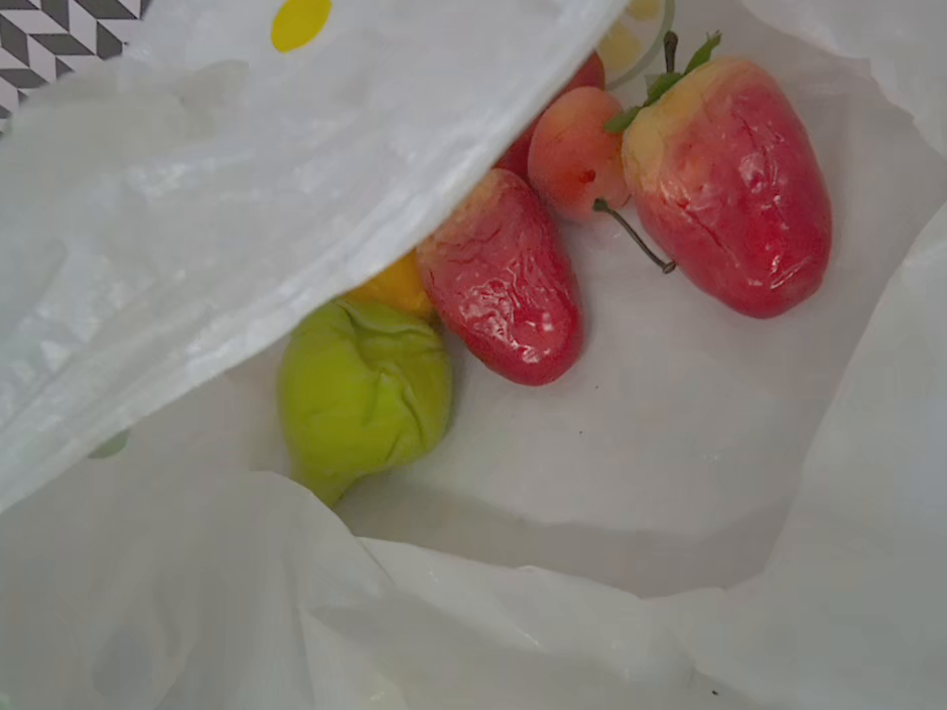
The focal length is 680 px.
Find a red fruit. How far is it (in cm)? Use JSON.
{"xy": [494, 262], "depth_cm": 23.3}
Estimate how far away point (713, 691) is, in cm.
18.8
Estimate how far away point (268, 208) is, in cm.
10.9
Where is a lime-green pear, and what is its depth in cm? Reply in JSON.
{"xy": [366, 363], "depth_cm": 23.3}
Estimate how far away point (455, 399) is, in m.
0.264
